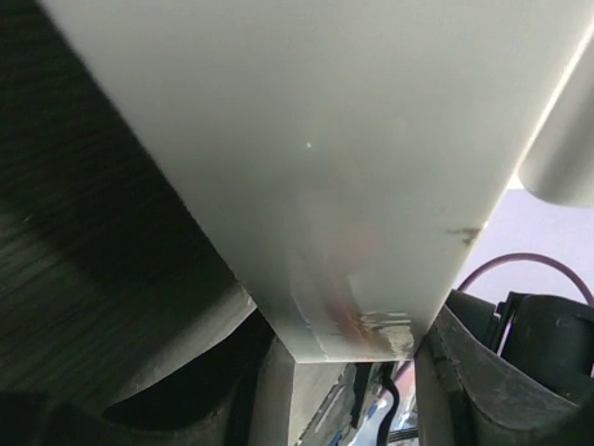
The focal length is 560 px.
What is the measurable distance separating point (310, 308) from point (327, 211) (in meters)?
0.04

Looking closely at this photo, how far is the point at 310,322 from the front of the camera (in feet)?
0.36

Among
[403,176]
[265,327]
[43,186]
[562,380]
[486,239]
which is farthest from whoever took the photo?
[486,239]

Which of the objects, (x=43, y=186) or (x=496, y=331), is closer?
(x=43, y=186)

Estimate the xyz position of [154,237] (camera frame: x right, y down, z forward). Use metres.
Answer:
(-0.026, 0.003, 0.107)

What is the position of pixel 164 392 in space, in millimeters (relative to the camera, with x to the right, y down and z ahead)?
(-19, 25, 83)

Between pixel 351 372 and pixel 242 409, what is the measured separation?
0.26 m

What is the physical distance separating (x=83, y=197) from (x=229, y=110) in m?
0.05

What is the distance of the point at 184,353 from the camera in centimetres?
13.3

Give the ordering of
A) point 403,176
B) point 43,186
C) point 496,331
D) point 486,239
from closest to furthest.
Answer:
point 403,176 → point 43,186 → point 496,331 → point 486,239

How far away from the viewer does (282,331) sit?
11.8 centimetres

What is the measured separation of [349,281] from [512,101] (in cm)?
4.7

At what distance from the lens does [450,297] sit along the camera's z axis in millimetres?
419

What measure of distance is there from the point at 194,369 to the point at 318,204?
44mm

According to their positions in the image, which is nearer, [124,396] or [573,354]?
[124,396]

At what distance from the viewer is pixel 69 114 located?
79mm

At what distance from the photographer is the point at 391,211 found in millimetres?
63

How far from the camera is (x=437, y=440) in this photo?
93mm

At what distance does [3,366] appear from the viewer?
8.4 cm

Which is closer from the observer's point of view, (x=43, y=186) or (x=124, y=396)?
(x=43, y=186)

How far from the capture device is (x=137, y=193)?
0.10 meters

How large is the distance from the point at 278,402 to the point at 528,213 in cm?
63.3

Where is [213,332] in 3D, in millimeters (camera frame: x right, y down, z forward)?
(-21, 28, 144)
